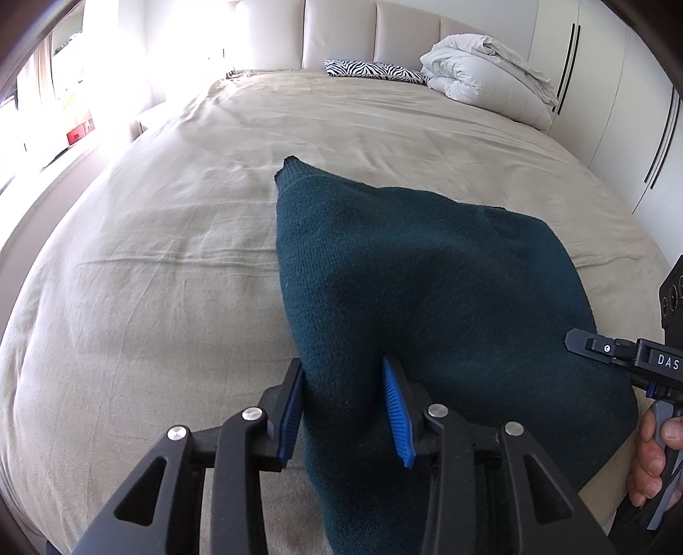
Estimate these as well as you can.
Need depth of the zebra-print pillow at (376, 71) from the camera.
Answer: approximately 39.6 inches
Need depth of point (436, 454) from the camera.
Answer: approximately 2.4 inches
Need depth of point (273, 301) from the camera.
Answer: approximately 6.0 inches
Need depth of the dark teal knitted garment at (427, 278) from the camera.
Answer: approximately 5.4 inches
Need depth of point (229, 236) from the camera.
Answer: approximately 7.2 inches
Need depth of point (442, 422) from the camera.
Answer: approximately 2.7 inches
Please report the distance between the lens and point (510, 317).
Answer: approximately 5.3 inches
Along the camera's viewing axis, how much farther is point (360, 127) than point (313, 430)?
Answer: approximately 10.5 inches
